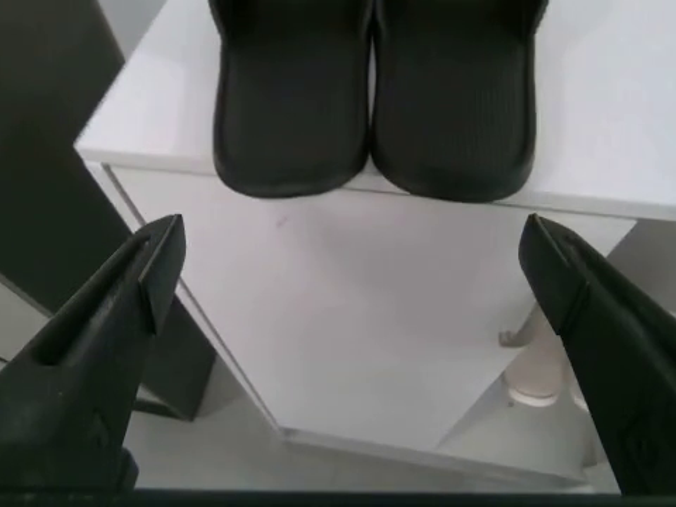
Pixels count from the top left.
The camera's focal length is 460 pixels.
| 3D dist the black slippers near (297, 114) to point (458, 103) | 80 mm |
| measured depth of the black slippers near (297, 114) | 236 mm |
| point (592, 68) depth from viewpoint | 257 mm |
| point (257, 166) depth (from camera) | 226 mm |
